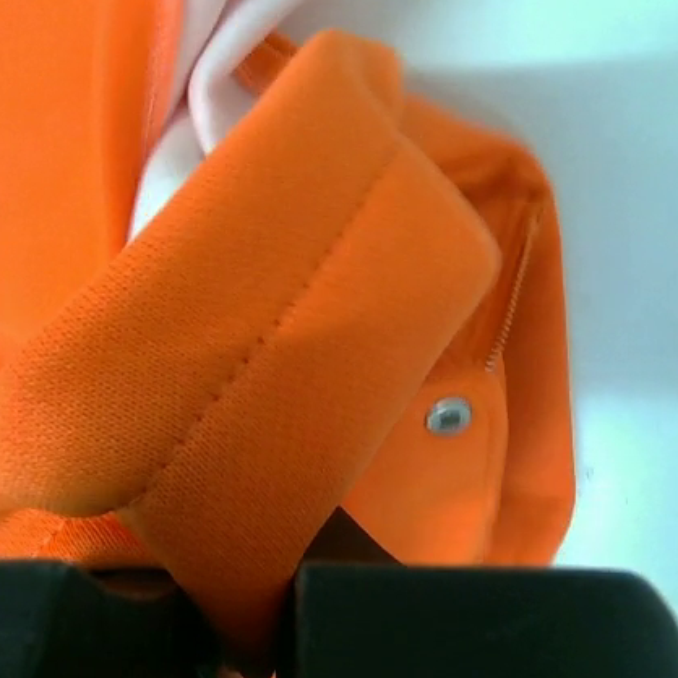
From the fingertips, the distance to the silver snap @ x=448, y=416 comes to 6.3in.
